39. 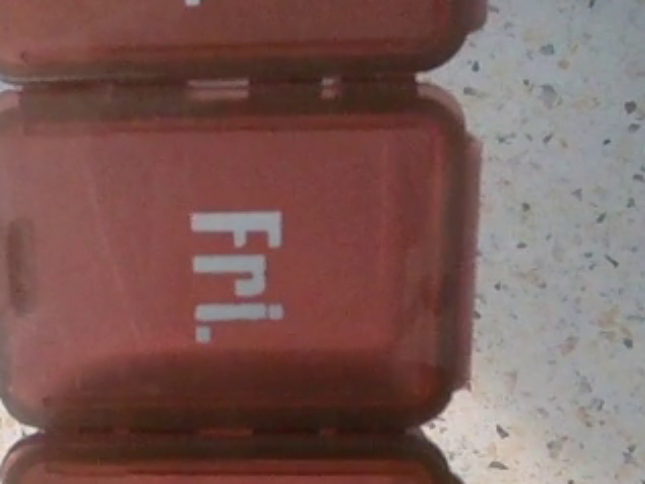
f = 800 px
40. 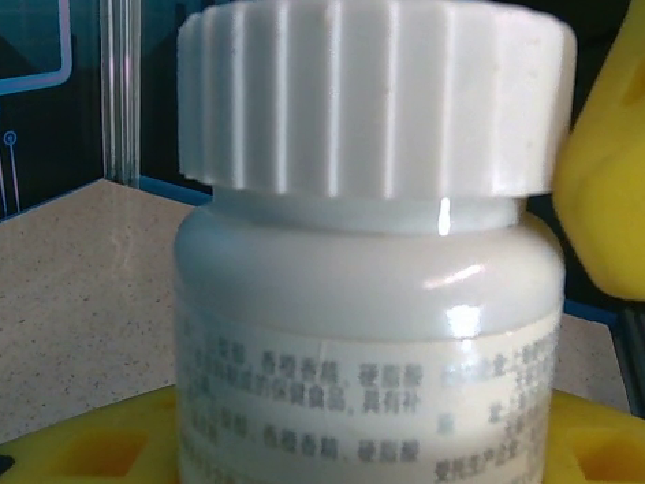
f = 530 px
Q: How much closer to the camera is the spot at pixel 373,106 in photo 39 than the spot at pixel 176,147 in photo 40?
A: 72.6 centimeters
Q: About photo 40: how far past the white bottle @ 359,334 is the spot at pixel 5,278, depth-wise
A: 49.2 centimeters
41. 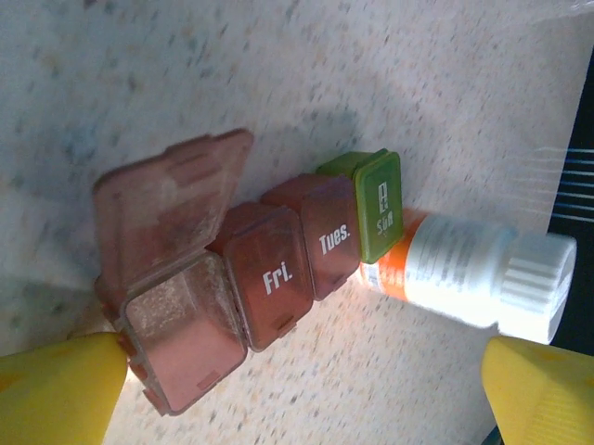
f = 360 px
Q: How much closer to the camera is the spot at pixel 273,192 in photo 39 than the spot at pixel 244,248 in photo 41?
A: 3.5 centimeters
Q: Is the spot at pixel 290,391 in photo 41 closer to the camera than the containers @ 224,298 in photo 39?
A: no
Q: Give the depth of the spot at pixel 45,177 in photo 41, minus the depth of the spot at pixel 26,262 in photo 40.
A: -48.8 centimeters
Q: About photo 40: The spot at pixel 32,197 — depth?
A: 70.0 centimeters
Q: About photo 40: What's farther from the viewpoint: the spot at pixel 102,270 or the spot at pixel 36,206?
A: the spot at pixel 36,206
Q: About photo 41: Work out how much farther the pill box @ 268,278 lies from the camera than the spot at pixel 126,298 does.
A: 2.6 centimeters
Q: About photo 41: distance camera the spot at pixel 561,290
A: 13.3 centimeters
